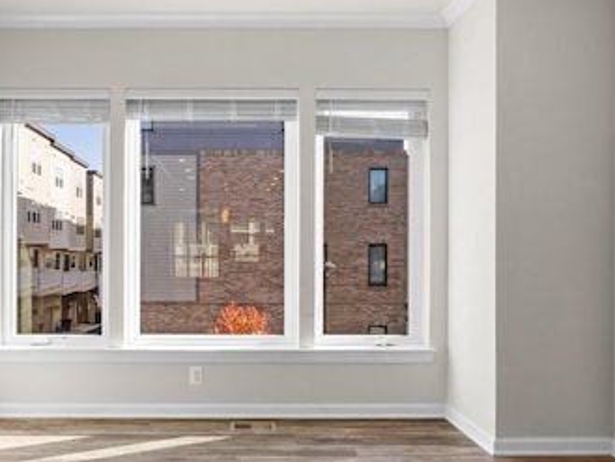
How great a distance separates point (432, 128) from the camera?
4.89 meters

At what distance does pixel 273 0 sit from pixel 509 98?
1484 millimetres

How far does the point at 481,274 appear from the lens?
4.27m

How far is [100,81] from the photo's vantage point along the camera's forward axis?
183 inches

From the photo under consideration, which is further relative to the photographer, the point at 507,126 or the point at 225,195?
the point at 225,195

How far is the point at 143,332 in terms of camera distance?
15.8ft

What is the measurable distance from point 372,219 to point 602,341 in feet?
5.17

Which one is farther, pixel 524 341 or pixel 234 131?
pixel 234 131

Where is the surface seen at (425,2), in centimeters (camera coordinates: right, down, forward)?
(71, -139, 458)

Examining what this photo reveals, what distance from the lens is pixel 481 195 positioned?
4290 millimetres

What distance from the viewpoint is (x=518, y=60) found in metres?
4.10

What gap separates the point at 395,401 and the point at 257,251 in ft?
4.37

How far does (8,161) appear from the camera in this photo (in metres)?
4.67

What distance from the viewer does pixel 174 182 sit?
487 centimetres

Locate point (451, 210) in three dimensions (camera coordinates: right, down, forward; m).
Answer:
(0.91, -0.13, 4.81)

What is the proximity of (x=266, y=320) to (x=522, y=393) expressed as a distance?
1690 millimetres

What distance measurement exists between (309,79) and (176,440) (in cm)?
242

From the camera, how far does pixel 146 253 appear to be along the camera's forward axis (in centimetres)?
484

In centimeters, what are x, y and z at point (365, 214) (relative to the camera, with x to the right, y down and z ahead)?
(38, -11, 496)

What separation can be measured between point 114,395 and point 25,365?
0.61m

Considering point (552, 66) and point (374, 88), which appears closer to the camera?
point (552, 66)
